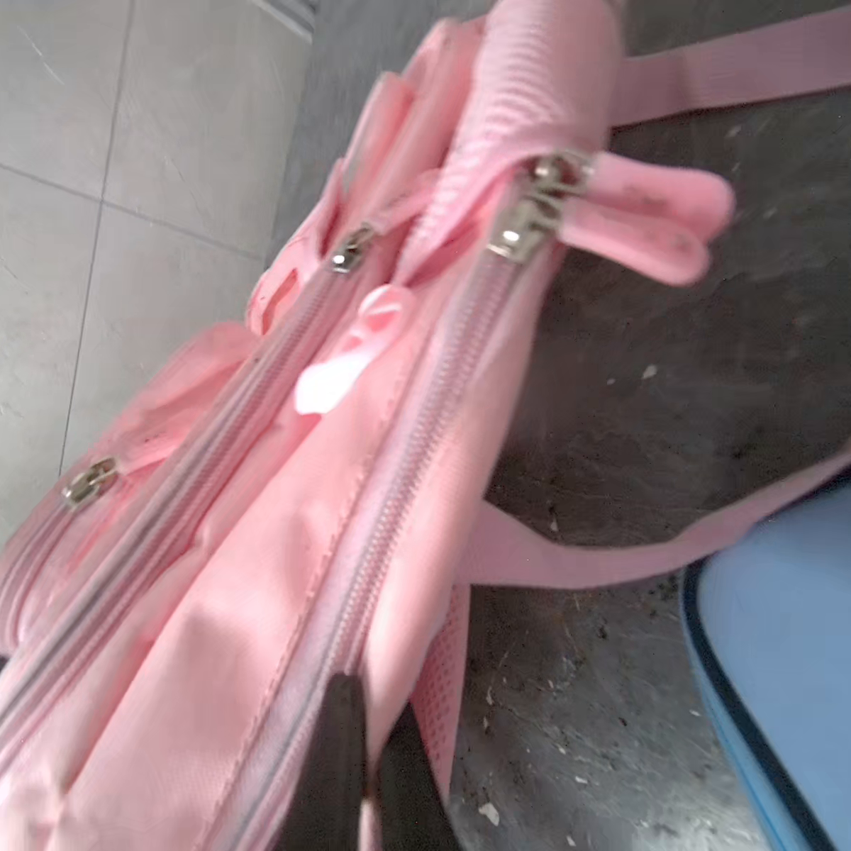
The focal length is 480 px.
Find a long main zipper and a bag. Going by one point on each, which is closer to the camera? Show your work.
Long main zipper: at (160, 536), depth ≈ 12.5 cm
Bag: at (221, 613), depth ≈ 10.4 cm
Depths: 10.4 < 12.5
Closer: bag
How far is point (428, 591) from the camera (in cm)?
8.7
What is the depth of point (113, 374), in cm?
60.8
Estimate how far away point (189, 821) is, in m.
0.097
